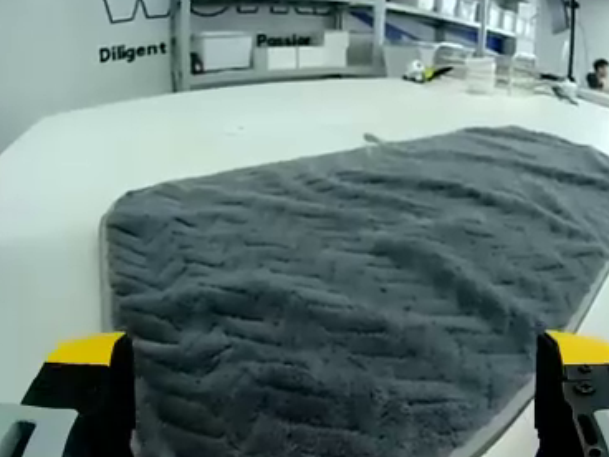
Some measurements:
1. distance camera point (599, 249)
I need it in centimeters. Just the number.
22.0
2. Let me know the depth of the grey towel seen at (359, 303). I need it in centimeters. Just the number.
19.5
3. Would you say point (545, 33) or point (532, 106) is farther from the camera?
point (545, 33)
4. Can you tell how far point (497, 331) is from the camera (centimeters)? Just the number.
16.6
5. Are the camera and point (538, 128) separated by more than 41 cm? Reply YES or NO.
YES
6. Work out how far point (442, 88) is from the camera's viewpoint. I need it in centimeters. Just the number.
113.7
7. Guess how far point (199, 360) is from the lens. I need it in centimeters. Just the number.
15.8
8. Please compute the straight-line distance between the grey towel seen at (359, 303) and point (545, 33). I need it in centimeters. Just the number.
629.8
